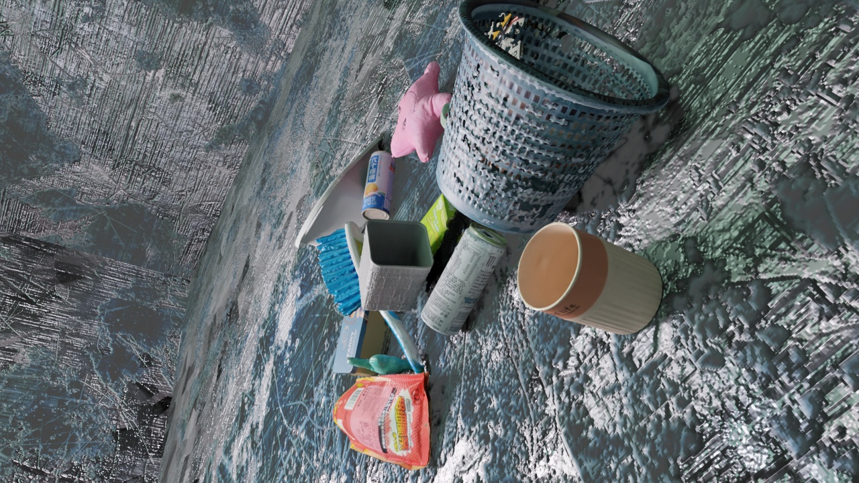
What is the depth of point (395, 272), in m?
0.857
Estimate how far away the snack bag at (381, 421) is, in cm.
88.5
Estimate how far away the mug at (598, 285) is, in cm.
58.1
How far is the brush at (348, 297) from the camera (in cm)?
97.1
